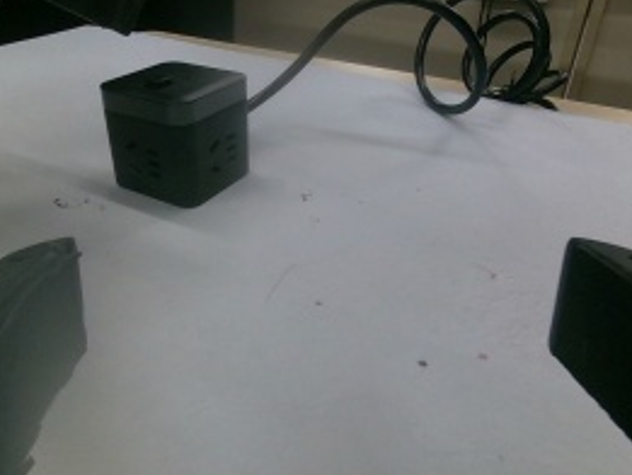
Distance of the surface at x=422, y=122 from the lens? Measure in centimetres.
about 37.8 cm
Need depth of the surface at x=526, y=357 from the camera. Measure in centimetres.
about 19.1 cm
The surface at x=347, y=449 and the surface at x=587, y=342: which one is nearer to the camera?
the surface at x=587, y=342
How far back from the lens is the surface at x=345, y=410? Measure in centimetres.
about 16.8 cm
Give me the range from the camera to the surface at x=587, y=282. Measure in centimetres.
about 8.2 cm
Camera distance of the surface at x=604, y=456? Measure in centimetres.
about 16.0 cm
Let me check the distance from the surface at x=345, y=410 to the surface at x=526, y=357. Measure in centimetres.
about 6.9 cm
